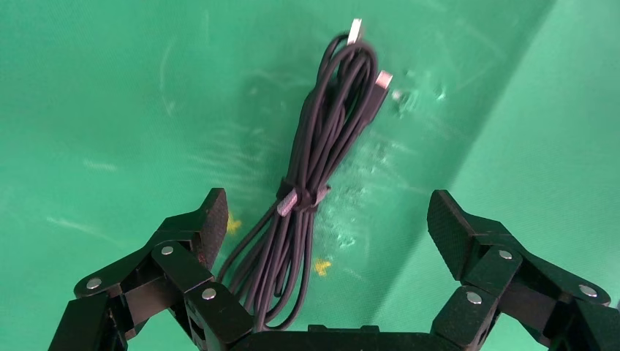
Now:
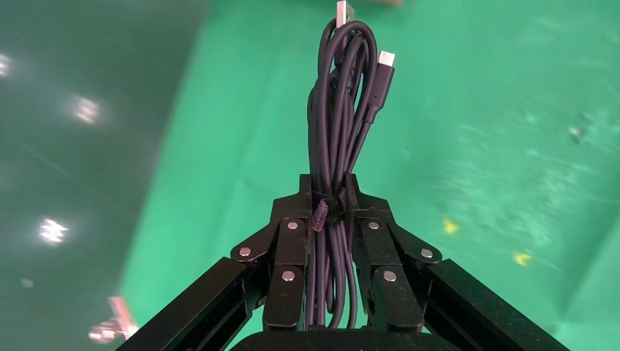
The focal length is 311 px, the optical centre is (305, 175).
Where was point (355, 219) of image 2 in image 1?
on the gripper
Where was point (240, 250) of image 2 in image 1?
on the gripper
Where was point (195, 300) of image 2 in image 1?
on the gripper
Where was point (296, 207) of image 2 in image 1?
on the gripper
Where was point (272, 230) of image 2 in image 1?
on the gripper
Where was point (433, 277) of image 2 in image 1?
on the gripper
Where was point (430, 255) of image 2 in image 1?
on the gripper
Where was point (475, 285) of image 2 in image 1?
on the gripper
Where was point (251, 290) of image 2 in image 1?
on the gripper
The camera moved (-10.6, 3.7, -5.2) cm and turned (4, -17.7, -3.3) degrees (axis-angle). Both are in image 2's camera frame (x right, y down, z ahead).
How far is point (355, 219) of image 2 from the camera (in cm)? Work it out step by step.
Match in image 1: it moves with the camera, so can't triangulate
Estimated depth ≈ 12.7 cm
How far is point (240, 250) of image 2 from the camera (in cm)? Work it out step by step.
Match in image 1: it moves with the camera, so can't triangulate
Estimated depth ≈ 10.5 cm
